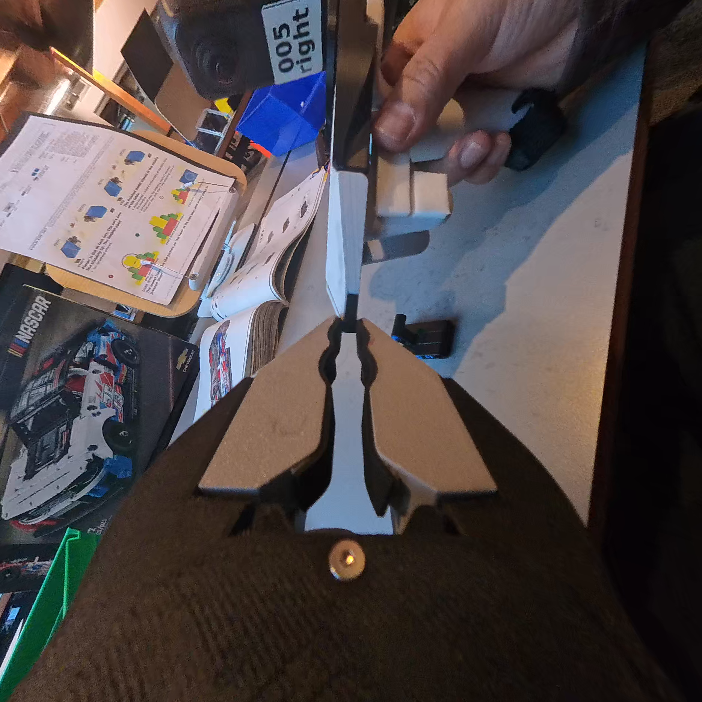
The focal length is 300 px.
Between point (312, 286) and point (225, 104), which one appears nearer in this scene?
point (312, 286)

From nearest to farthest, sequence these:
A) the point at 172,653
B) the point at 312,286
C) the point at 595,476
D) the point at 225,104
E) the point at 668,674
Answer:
the point at 172,653, the point at 595,476, the point at 668,674, the point at 312,286, the point at 225,104

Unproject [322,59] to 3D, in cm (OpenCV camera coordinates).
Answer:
(-1.7, -17.2, 17.7)

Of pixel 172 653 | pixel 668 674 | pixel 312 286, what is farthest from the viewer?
pixel 312 286

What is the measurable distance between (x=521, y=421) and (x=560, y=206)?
123 millimetres

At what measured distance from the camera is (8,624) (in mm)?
1224

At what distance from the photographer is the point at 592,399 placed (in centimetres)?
12.9

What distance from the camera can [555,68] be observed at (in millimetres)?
150

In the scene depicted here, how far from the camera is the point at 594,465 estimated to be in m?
0.121

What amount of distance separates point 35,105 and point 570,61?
7849 millimetres

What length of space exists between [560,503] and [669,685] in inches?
0.99

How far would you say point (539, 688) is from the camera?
0.038 metres

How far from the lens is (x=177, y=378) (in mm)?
588

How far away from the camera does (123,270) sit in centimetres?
51.0

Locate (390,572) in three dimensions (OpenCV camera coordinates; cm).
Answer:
(0.6, 3.5, 4.9)

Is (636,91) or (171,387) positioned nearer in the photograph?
(636,91)

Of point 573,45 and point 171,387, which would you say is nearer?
point 573,45

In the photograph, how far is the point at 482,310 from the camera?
0.598 ft

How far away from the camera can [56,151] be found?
55.5 centimetres

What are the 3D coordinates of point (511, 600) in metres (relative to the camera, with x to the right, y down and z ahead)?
(0.024, 0.037, 0.046)

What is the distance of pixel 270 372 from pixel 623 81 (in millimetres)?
249

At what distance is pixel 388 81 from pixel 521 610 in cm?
21.2

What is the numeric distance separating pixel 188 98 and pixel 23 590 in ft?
7.283
